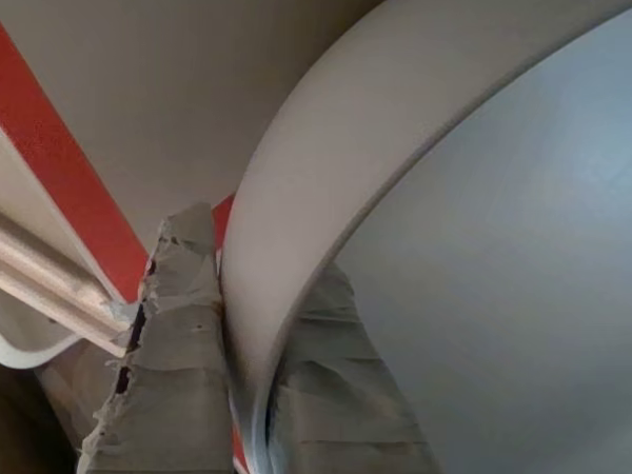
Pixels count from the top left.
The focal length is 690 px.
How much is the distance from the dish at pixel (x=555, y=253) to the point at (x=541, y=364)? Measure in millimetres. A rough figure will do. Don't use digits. Thirty millimetres.
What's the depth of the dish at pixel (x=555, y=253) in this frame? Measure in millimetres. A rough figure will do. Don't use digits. One hundred eighty-one millimetres.
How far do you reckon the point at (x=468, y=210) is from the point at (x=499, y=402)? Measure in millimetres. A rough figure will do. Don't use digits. Fifty-two millimetres.
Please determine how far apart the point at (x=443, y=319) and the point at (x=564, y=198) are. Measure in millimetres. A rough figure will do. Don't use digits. Forty millimetres.
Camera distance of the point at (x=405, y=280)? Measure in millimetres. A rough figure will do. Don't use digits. One hundred seventy-nine millimetres.
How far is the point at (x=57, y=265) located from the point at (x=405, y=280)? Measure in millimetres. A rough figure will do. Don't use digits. One hundred twenty-five millimetres.
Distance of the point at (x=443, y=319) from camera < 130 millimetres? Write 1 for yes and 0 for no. 0
